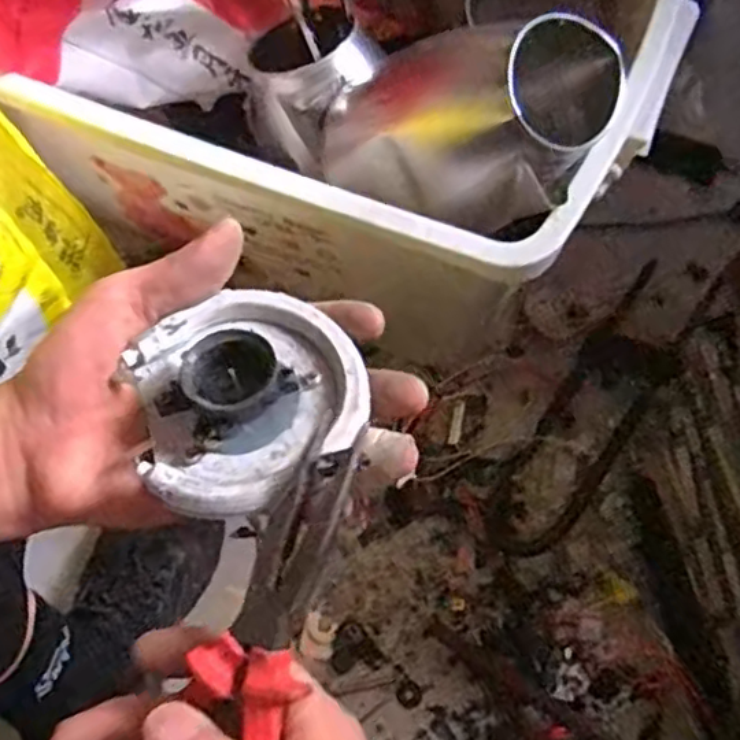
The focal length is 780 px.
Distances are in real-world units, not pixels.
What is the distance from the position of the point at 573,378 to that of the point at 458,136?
0.36m

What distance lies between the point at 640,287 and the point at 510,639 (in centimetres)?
38.0

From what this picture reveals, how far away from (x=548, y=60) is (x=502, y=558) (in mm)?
424

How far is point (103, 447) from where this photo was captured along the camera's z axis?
0.31 meters

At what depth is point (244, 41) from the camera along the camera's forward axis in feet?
2.18

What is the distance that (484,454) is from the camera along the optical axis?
75.6cm

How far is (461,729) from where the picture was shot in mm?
673

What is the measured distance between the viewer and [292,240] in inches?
23.48

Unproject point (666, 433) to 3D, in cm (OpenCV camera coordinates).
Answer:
(27.2, 5.8, 71.7)

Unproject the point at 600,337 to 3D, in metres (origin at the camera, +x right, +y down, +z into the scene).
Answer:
(0.232, -0.032, 0.788)

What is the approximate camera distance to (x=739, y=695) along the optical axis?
0.64 meters

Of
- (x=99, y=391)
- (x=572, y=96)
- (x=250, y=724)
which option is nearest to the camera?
(x=250, y=724)

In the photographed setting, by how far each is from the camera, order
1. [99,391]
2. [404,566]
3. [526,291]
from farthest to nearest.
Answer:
[526,291]
[404,566]
[99,391]

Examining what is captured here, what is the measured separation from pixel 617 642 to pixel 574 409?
0.21 meters

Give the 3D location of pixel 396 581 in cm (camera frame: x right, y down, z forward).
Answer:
(2.4, 19.4, 71.7)

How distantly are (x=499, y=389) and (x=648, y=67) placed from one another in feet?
1.11

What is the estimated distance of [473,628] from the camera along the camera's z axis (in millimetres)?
698

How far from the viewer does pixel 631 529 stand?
2.319ft

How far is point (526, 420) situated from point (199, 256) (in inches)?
20.02

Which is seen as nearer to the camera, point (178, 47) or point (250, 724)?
point (250, 724)

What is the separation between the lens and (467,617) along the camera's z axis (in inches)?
27.58

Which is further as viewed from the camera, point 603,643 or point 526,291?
point 526,291

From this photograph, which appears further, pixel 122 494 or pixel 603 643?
pixel 603 643
